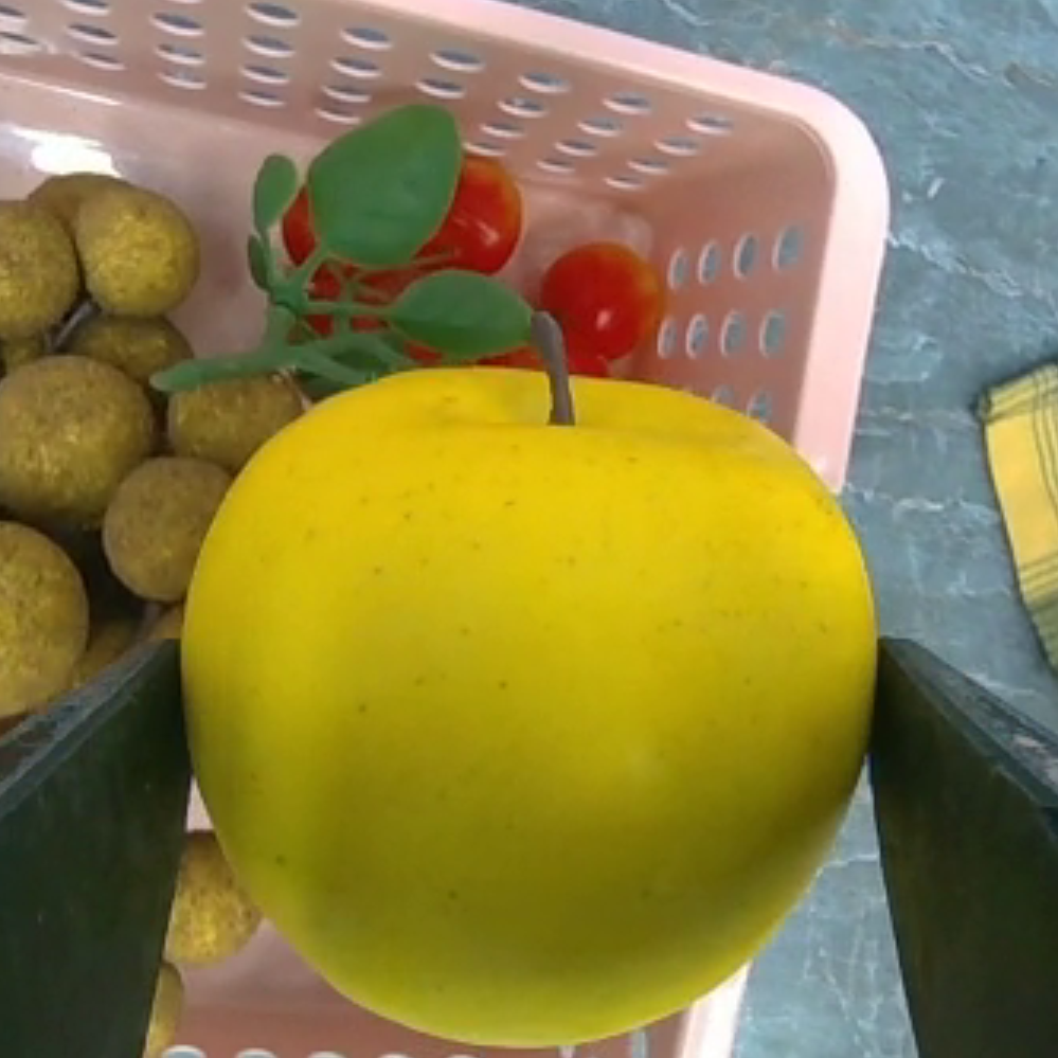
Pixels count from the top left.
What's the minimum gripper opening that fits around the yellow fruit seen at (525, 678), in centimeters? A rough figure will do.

7 cm

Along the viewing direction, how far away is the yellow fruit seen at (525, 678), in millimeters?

109 mm

